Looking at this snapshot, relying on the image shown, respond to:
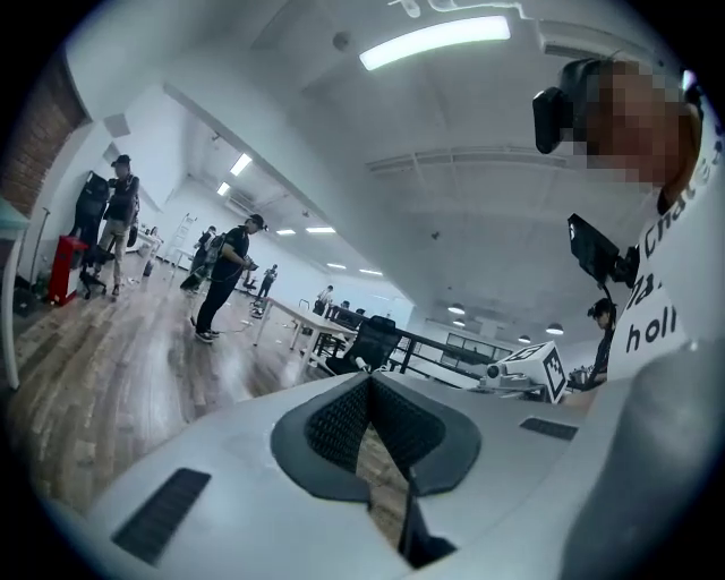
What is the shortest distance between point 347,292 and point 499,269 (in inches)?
173.37

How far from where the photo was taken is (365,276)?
5.027m

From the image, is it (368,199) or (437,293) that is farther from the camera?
(437,293)

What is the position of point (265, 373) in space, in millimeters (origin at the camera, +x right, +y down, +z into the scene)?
(-1131, 955, 1653)

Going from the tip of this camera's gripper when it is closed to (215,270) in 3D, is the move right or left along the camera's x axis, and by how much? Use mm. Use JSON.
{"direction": "left", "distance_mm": 1766}

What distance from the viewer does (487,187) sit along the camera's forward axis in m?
2.192

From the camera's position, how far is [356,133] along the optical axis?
6.763 feet

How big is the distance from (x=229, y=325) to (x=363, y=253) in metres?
2.740

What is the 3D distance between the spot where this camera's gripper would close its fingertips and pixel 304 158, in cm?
254.0

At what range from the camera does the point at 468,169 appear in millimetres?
2074

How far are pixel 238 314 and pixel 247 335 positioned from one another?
1255 mm

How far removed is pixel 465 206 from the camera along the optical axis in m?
2.791

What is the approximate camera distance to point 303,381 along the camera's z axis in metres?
1.876

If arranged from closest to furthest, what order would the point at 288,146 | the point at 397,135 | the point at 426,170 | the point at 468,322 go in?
the point at 288,146 → the point at 397,135 → the point at 426,170 → the point at 468,322

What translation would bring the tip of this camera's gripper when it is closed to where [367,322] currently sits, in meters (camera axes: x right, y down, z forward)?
(0.009, 0.365, 1.981)

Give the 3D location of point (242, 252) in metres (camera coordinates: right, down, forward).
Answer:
(-1.479, -0.439, 1.778)

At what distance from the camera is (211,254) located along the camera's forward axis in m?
1.617

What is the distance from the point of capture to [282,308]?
2.120 meters

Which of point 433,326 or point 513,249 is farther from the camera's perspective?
point 433,326

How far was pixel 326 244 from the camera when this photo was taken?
496.3 cm

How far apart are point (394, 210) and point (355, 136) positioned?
1767 mm

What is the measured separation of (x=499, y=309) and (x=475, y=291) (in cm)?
104.4

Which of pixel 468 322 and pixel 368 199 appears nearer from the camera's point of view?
pixel 368 199

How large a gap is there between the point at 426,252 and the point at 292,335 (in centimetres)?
405.2

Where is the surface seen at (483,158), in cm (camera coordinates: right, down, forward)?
(155.3, -174.0, 168.4)

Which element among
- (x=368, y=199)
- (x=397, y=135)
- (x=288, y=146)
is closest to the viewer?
(x=288, y=146)

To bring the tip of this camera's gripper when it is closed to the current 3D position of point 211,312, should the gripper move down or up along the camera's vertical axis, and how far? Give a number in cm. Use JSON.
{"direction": "down", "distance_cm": 23.1}
